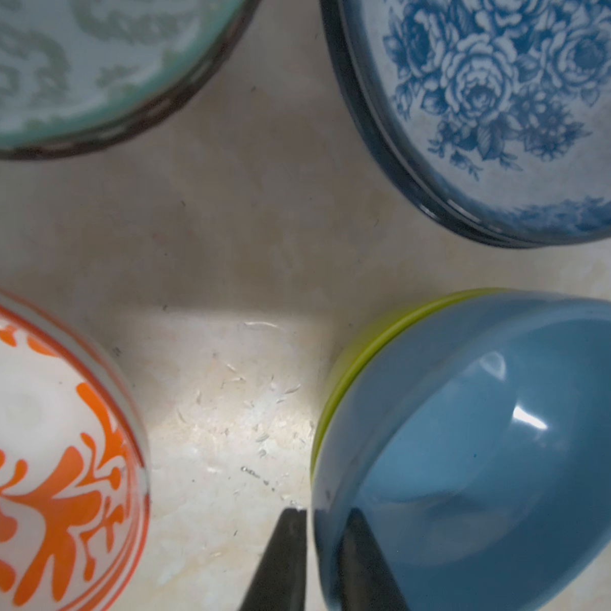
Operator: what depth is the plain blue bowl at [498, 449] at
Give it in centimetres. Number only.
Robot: 13.6
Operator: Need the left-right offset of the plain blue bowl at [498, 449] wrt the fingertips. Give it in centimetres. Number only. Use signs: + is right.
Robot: +7.5
